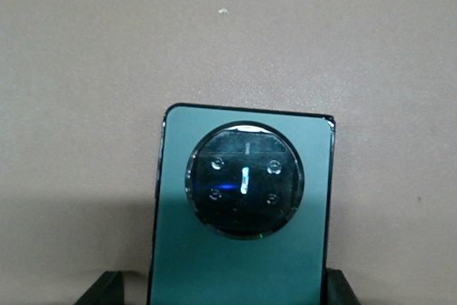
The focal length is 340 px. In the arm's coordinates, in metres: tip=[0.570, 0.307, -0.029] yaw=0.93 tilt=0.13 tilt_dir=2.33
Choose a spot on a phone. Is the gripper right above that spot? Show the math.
Phone: at (243, 193)
Going straight down, the gripper lands at: (223, 277)
Gap right in the picture ≈ 0.010 m
Gap up in the picture ≈ 0.044 m
Picture right, in the arm's axes = (cos(yaw), sin(yaw)) = (cos(0.93), sin(0.93)) = (0.598, 0.802)
Picture up, in the arm's axes = (-sin(yaw), cos(yaw)) = (-0.802, 0.598)
Move = gap right × picture right + gap up × picture up = 0.010 × (0.598, 0.802) + 0.044 × (-0.802, 0.598) = (-0.029, 0.034) m
New position = tip + move = (0.570, 0.307) + (-0.029, 0.034) = (0.541, 0.341) m
Length of the move = √((-0.029)² + 0.034²) = 0.045 m
Lined up (within 0.02 m)? 0.045 ≥ 0.02, so no
